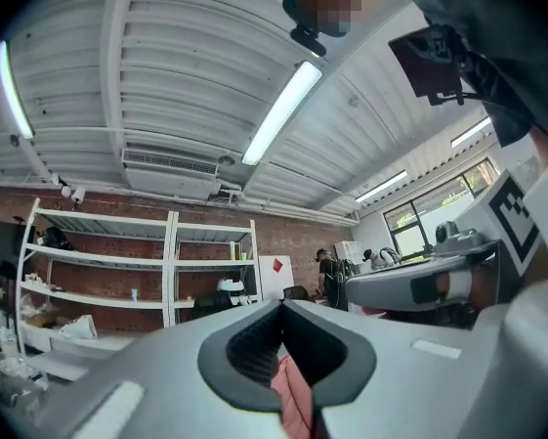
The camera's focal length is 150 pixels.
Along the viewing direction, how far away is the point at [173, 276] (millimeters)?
About 1242 mm
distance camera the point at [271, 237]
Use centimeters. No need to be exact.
About 288 cm
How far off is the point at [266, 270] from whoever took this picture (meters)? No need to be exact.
About 1.84 m
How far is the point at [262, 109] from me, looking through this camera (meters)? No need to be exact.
About 1.45 m
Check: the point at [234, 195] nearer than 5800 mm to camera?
Yep
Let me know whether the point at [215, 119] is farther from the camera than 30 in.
Yep
